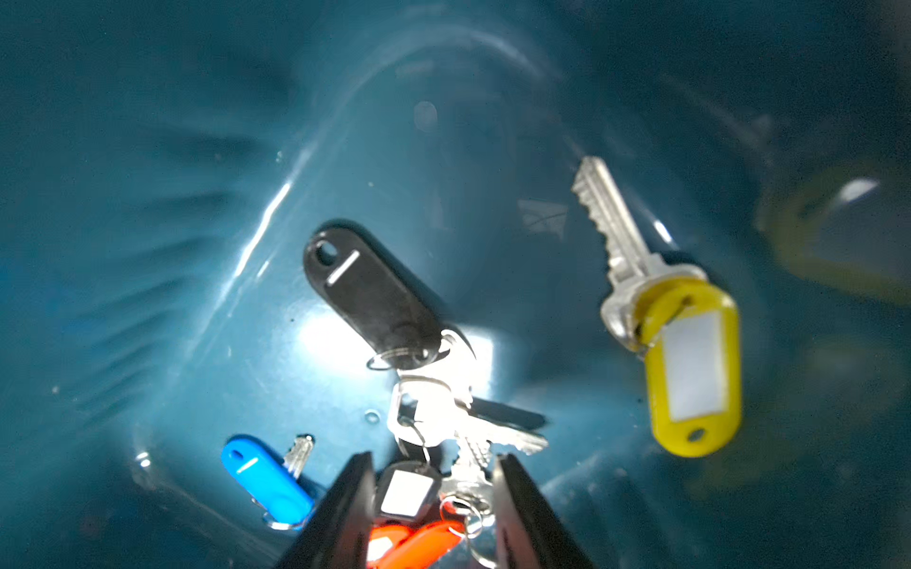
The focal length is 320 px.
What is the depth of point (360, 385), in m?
0.117
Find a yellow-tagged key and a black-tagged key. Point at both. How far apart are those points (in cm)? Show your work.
Yellow-tagged key: at (691, 321), depth ≈ 8.3 cm
Black-tagged key: at (349, 275), depth ≈ 9.6 cm
Difference across the image ≈ 9.3 cm
Depth difference = 9.6 − 8.3 = 1.3 cm
Total distance = √(difference across the image² + depth difference²) = √(9.3² + 1.3²) = 9.4 cm
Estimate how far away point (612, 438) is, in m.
0.112
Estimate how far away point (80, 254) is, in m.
0.064
